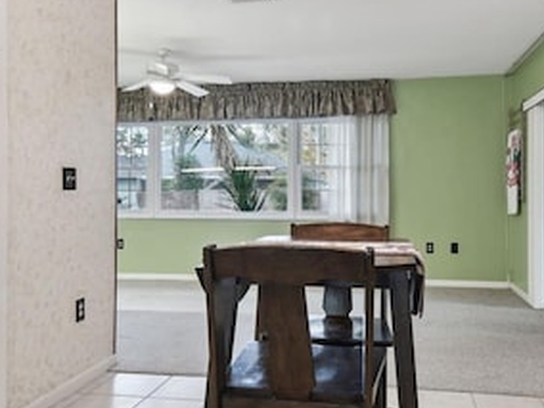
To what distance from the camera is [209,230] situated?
702 centimetres

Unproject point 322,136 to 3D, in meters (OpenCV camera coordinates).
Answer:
(0.61, -0.79, 6.79)

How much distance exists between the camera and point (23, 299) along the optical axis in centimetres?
279

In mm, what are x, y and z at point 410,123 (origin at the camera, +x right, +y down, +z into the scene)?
(1602, -921, 6547)

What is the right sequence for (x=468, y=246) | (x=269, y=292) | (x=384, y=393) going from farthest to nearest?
(x=468, y=246)
(x=384, y=393)
(x=269, y=292)

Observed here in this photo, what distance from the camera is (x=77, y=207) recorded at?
3278 mm

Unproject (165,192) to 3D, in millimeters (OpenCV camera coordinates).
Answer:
(-1277, -144, 7211)

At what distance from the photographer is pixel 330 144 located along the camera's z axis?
677 cm

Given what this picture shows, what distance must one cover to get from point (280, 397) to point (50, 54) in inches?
91.5

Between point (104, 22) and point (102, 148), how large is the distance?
2.51ft

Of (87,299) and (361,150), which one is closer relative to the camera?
(87,299)

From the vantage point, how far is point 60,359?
3079 millimetres

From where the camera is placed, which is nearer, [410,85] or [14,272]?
[14,272]

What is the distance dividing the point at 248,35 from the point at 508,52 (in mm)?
2453

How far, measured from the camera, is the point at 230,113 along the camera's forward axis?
6.88 meters

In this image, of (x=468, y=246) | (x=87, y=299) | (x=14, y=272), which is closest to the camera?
(x=14, y=272)

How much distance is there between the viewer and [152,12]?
14.1 feet

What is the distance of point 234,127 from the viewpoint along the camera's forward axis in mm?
7021

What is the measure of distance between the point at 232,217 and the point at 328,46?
2550 millimetres

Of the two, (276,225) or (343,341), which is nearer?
(343,341)

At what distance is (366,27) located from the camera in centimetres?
458

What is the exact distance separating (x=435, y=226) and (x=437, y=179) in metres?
0.54

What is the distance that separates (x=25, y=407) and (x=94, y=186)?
49.1 inches
